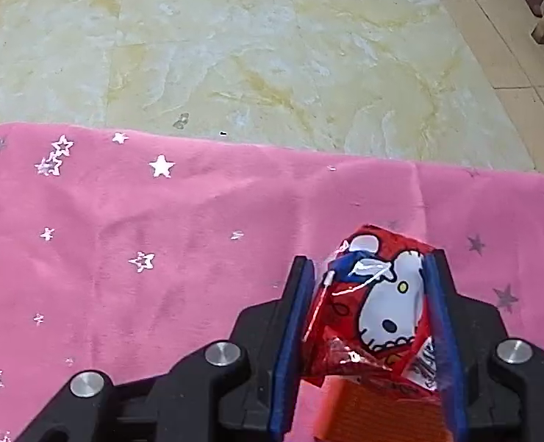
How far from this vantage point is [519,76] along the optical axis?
1.342 metres

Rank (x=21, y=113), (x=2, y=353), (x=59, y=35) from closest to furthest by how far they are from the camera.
1. (x=2, y=353)
2. (x=21, y=113)
3. (x=59, y=35)

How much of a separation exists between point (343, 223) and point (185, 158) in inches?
3.08

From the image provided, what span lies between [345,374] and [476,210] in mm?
137

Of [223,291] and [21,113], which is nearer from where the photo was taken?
[223,291]

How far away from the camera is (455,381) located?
2.82 inches

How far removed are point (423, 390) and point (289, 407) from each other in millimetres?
39

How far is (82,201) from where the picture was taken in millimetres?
192

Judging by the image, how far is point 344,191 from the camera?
205 mm

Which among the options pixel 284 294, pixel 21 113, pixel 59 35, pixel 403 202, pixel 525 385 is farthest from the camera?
pixel 59 35

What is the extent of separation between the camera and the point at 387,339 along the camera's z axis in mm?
103

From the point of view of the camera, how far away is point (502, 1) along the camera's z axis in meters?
1.559

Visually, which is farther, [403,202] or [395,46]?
[395,46]

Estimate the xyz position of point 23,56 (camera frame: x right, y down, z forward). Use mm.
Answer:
(-821, -475, 1222)

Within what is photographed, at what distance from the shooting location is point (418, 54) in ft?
4.405

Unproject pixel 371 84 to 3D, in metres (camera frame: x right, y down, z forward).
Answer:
(0.288, -0.402, 1.264)

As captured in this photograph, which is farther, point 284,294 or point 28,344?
point 28,344

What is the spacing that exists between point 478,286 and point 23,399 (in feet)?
0.662

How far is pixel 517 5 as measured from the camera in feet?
5.112

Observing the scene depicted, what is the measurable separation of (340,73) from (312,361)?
1266 mm

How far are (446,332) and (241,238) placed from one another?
119 millimetres

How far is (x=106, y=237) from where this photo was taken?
0.186m

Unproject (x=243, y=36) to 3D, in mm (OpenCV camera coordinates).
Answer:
(-103, -561, 1315)
